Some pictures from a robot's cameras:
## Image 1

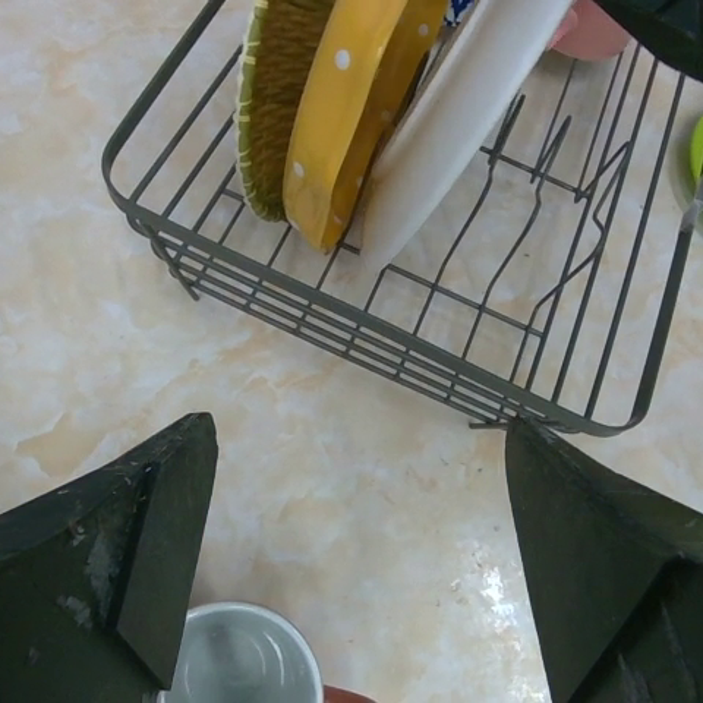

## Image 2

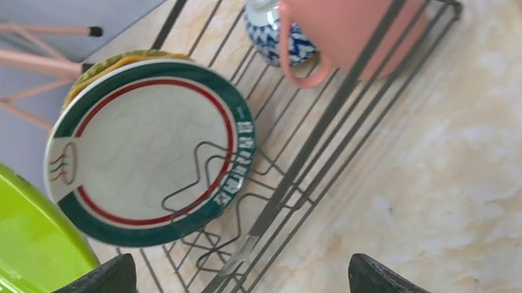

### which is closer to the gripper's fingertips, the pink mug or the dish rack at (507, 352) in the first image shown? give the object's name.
the dish rack

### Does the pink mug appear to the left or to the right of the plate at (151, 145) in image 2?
right

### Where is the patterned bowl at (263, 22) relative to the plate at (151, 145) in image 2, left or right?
right

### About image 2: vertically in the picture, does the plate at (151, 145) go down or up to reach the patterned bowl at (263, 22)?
up

